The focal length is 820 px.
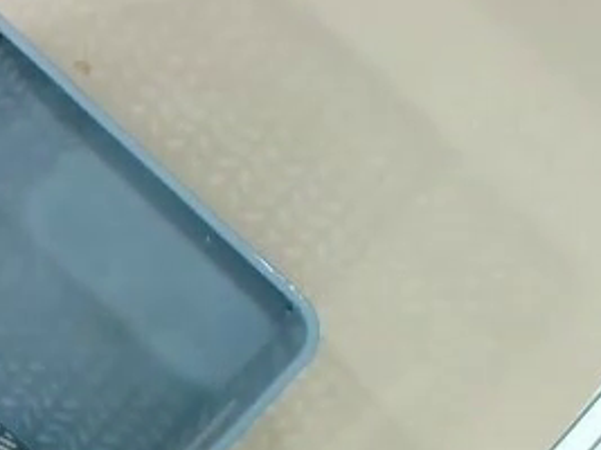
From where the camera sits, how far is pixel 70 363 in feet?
1.70

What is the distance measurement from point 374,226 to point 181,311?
13.7 cm

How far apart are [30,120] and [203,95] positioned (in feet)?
0.38

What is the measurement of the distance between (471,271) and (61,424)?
29.2 centimetres

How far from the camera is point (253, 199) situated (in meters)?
0.53

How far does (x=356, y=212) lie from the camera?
1.732ft

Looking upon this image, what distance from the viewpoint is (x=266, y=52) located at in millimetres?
526

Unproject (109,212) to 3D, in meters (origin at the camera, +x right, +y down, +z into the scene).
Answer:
(-0.124, -0.009, 0.520)

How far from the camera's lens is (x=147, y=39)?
52.4cm

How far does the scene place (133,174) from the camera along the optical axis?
1.703 ft

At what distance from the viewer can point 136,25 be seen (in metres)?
0.52

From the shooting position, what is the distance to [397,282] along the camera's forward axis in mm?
529

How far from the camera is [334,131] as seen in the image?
52.7cm

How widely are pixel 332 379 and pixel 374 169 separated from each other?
0.14 meters

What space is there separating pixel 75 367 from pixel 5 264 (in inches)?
3.31

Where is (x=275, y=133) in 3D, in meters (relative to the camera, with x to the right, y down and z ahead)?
(-0.016, -0.059, 0.526)

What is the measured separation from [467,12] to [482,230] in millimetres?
146

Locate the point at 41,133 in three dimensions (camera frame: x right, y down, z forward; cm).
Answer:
(-17.0, -6.2, 51.8)
